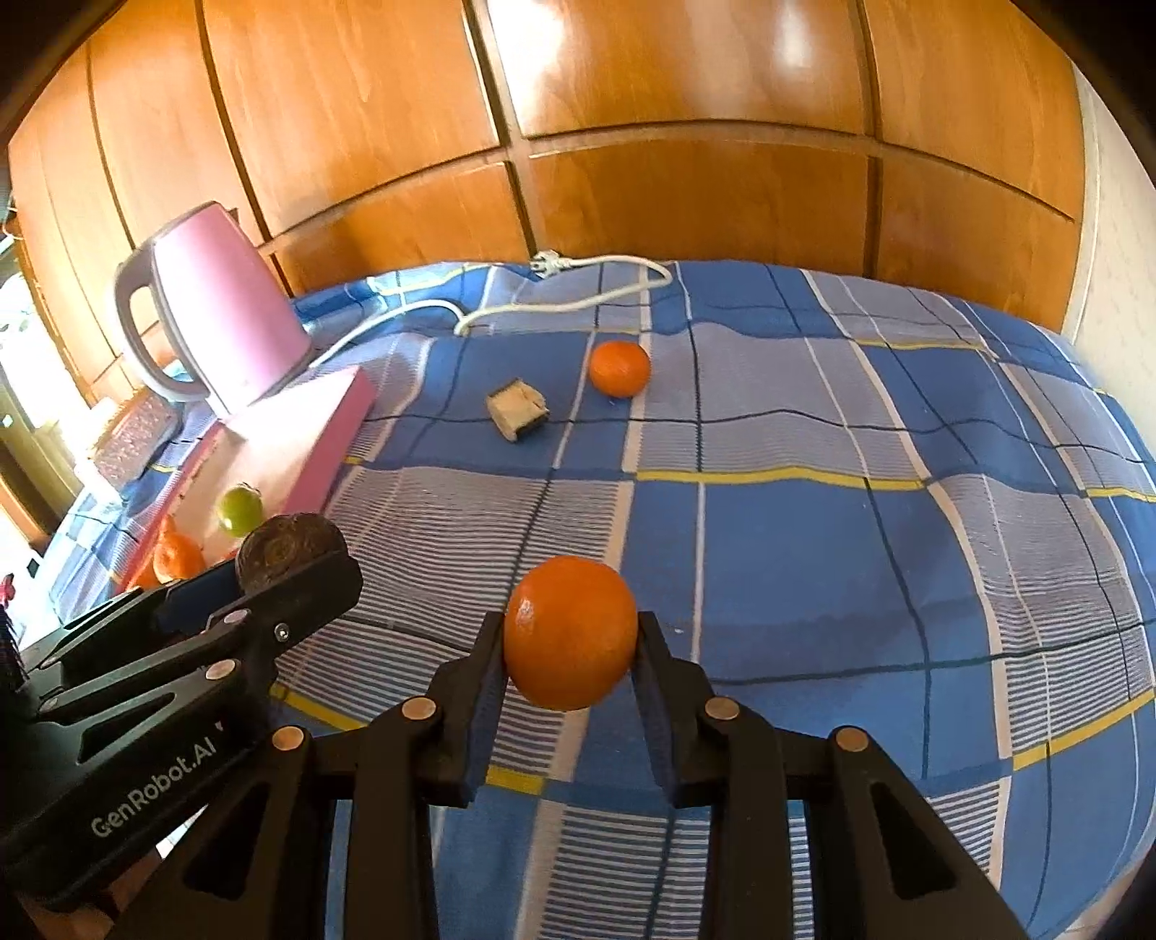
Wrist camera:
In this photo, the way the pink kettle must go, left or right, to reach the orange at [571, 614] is right.
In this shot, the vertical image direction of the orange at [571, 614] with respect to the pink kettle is down.
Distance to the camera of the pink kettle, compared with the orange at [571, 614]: farther.
